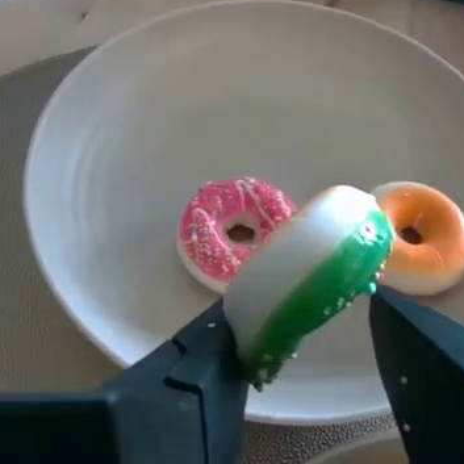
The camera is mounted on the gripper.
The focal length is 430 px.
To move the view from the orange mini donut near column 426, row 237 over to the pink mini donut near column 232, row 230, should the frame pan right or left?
left

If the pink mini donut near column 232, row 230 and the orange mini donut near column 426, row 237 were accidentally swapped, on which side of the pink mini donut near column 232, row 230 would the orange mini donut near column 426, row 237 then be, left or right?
left

